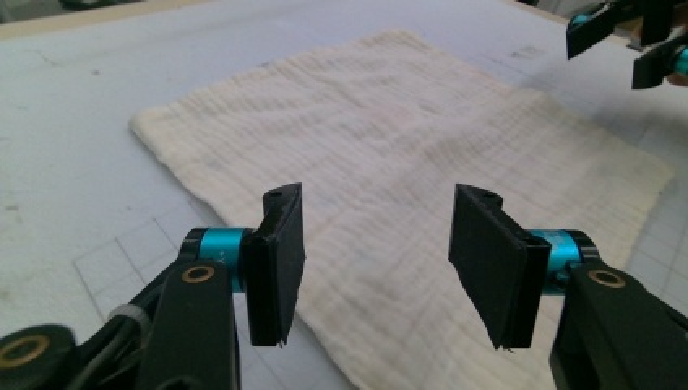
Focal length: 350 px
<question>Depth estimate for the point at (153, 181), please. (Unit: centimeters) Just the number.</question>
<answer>21.0</answer>
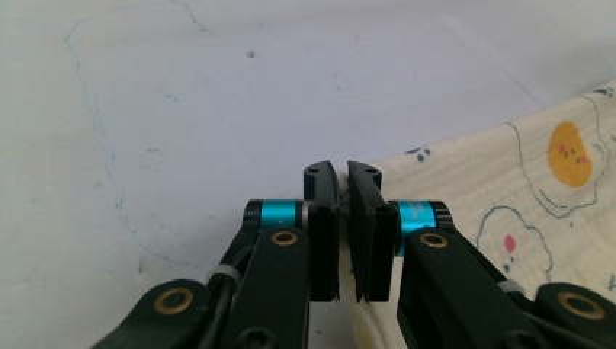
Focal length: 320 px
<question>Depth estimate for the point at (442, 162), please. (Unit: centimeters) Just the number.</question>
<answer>16.3</answer>
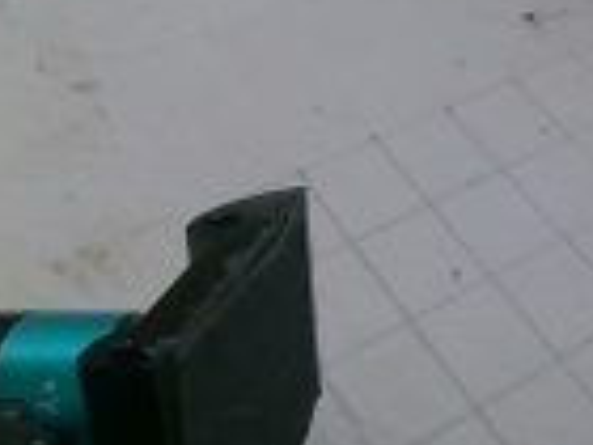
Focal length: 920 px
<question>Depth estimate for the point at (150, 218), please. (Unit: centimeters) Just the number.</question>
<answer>20.8</answer>
